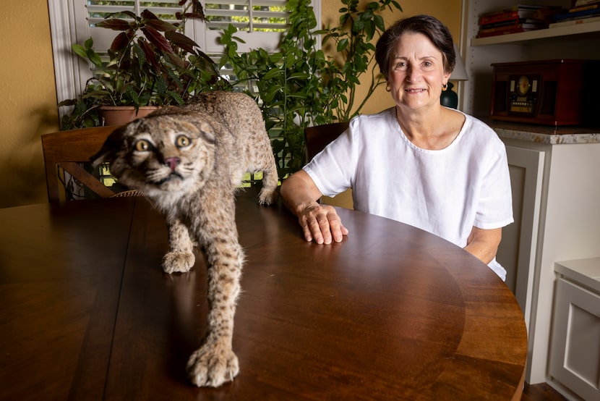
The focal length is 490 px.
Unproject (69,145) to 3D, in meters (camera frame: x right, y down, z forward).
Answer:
(-0.91, -0.22, 1.94)

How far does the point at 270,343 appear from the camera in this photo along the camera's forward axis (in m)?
0.80

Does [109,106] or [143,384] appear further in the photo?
[109,106]

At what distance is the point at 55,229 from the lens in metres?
1.44

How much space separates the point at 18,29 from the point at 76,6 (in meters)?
0.32

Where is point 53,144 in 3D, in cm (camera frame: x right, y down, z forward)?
(-97, -22, 193)

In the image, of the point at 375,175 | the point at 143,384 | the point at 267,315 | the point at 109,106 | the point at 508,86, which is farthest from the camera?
the point at 508,86

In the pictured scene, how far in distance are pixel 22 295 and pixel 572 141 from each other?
7.48 feet

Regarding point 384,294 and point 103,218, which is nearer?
point 384,294

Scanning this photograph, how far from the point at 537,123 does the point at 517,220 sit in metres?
0.58

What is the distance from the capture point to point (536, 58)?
3.35 metres

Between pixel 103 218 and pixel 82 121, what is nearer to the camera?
pixel 103 218

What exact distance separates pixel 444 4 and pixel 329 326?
3061 mm

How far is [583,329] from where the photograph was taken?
7.47ft

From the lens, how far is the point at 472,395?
2.22 feet

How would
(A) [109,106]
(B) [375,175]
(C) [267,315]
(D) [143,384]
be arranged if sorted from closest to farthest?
(D) [143,384]
(C) [267,315]
(B) [375,175]
(A) [109,106]

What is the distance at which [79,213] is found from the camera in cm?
161

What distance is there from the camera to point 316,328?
0.84 m

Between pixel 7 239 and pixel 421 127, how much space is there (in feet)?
4.46

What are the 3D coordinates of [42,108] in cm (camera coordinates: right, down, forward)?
(-143, -51, 272)

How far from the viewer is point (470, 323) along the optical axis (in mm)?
861

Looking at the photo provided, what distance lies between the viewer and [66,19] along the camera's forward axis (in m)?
2.67

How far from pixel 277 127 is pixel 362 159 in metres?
1.31
